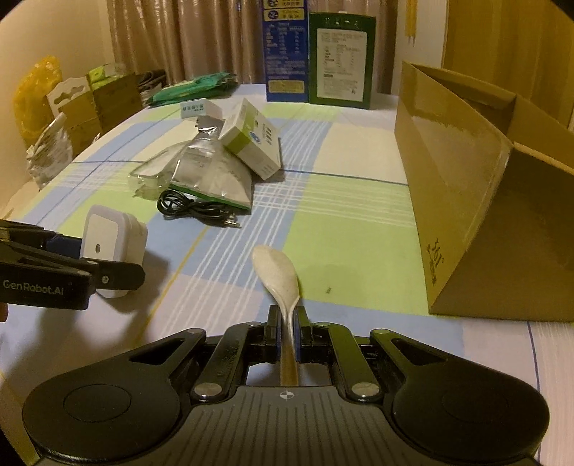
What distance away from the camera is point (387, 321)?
0.169 metres

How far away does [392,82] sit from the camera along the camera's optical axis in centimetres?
114.9

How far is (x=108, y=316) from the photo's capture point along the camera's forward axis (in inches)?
6.83

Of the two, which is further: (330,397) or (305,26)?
(305,26)

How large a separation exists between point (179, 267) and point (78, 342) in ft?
0.362

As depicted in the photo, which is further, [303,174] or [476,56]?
[476,56]

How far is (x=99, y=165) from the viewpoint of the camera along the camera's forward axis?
0.371 metres

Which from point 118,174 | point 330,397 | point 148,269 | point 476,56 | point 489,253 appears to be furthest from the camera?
point 476,56

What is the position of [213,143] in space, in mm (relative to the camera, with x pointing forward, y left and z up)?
(259, 75, 110)

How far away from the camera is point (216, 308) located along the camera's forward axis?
18.1 centimetres

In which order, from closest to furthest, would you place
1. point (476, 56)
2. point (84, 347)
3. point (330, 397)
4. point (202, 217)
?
1. point (330, 397)
2. point (84, 347)
3. point (202, 217)
4. point (476, 56)

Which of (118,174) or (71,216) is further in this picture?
(118,174)

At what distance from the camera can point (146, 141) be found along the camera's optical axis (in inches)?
16.20

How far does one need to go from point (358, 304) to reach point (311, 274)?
0.042 meters

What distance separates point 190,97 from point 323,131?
15.52 inches

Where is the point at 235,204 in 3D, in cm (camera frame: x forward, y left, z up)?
(24.9, 4.7, 4.2)

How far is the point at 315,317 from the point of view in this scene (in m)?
0.175

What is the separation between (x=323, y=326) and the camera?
103mm

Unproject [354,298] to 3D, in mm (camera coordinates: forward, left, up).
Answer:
(185, -49, -35)

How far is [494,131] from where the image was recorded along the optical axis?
0.091 meters

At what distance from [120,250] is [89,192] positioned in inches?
9.79

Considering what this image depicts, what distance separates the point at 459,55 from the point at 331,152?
0.523 metres

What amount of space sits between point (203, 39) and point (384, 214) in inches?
63.08
